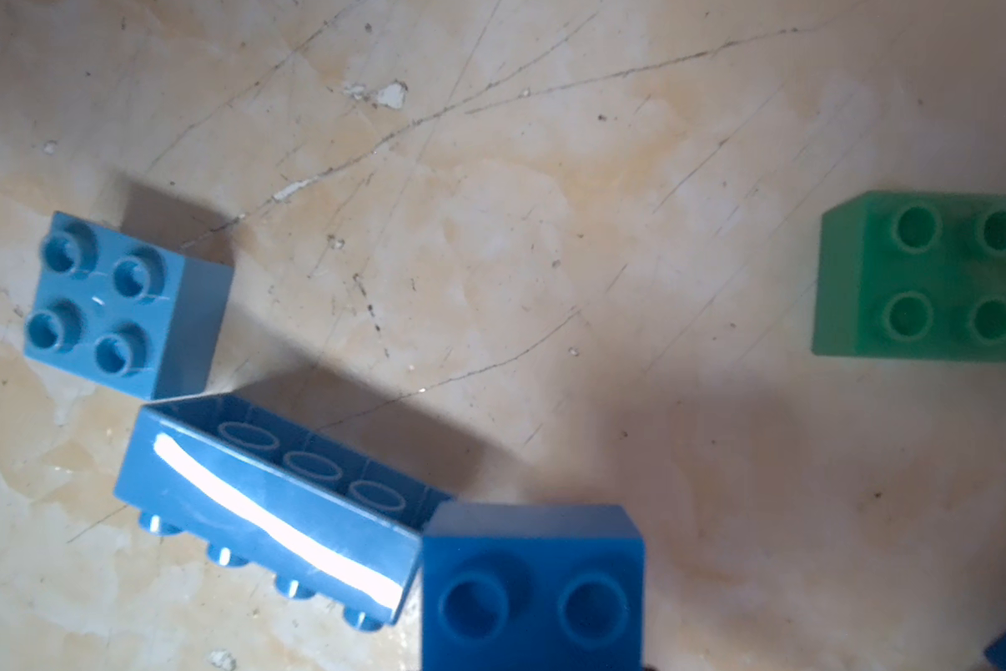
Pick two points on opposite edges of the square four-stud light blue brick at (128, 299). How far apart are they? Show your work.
Physical size ≈ 3.1 cm
Edges: (101, 384), (147, 242)
Apparent size = √((147 − 101)² + (384 − 242)²) = 149 px
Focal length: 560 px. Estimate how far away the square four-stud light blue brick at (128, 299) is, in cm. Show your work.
Depth = focal length × physical size ÷ apparent size = 560 × 3.1 ÷ 149 = 11.7 cm
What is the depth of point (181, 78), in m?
0.140
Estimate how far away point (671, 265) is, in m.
0.137
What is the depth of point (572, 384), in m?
0.140
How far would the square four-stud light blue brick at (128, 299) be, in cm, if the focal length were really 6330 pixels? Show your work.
Depth = focal length × physical size ÷ apparent size = 6330 × 3.1 ÷ 149 = 131.7 cm
